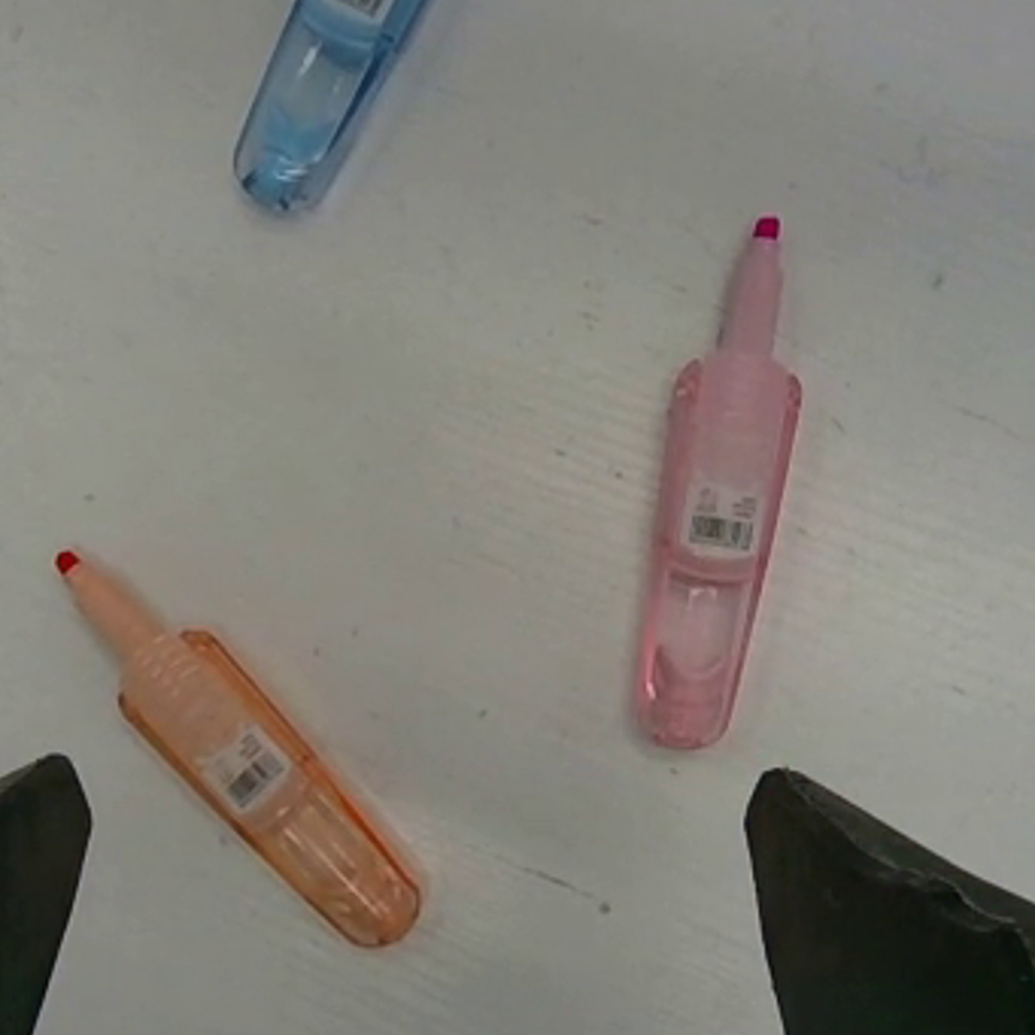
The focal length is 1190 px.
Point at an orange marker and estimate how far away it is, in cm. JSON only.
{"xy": [201, 711], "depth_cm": 26.6}
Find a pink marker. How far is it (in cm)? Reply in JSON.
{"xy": [736, 405], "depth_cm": 25.3}
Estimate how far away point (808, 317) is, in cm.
26.4
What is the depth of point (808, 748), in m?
0.267
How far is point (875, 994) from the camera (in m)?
0.106
